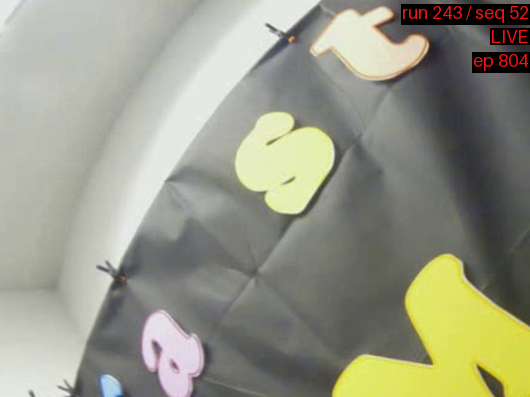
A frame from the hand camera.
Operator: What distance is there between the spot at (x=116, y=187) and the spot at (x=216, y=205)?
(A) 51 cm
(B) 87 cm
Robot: (B) 87 cm
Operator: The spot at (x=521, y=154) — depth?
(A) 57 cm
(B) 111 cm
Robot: (A) 57 cm
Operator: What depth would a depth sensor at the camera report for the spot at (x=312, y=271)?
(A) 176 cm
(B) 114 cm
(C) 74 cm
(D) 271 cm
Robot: (C) 74 cm
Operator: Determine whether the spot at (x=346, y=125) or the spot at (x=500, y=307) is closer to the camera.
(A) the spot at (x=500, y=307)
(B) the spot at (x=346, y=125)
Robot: (A) the spot at (x=500, y=307)
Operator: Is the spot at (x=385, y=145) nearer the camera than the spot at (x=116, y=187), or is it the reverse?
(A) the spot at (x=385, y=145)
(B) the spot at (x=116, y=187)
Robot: (A) the spot at (x=385, y=145)
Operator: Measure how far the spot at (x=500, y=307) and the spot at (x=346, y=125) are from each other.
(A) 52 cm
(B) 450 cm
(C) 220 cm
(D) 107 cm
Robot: (A) 52 cm
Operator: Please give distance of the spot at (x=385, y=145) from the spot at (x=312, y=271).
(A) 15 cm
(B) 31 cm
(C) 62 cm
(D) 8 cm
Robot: (B) 31 cm
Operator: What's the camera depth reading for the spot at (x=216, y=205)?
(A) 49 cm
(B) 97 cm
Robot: (B) 97 cm
